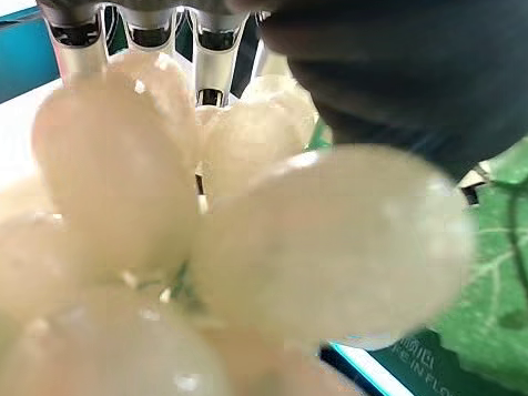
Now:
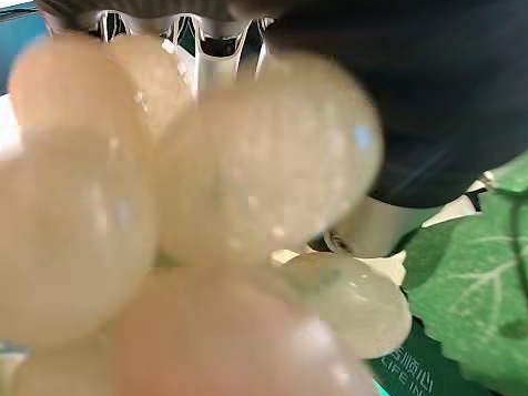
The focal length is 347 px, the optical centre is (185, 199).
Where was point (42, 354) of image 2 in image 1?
out of view
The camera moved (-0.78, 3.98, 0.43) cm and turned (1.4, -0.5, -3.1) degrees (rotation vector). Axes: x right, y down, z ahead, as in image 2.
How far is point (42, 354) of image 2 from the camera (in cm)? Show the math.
Match in image 1: out of view, so can't triangulate
Depth ≈ 5.7 cm
